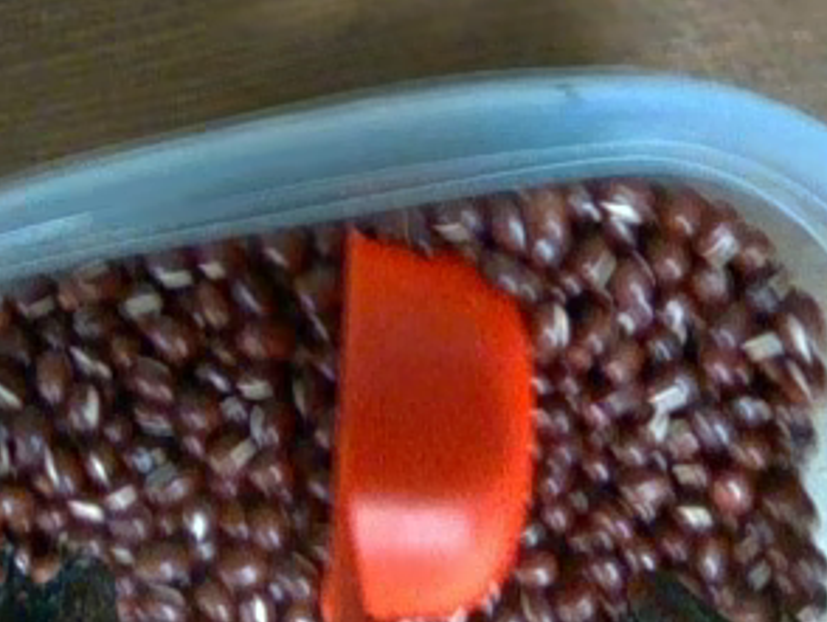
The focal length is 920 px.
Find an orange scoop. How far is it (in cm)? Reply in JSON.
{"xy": [431, 420], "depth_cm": 12.6}
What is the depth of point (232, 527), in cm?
13.7
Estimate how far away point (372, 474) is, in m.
0.12
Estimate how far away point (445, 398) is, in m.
0.13
